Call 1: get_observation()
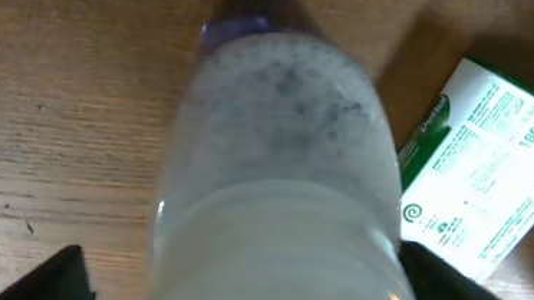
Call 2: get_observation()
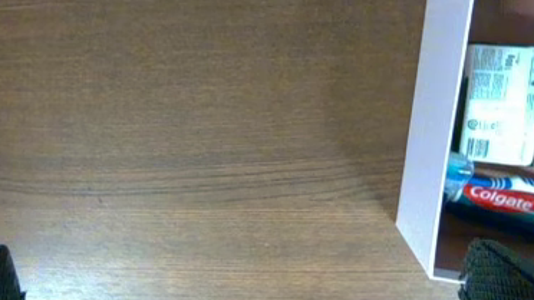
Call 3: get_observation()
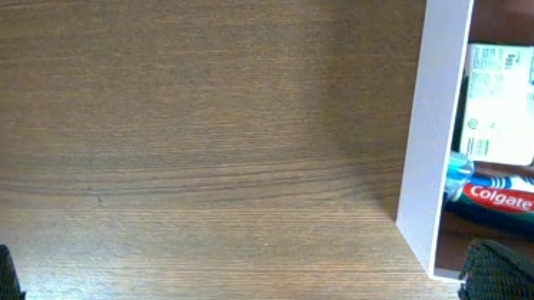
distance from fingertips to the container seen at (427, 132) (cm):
25.8
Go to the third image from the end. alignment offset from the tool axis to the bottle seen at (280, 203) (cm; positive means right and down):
[0.6, -2.4]
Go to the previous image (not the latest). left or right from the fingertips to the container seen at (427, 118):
right
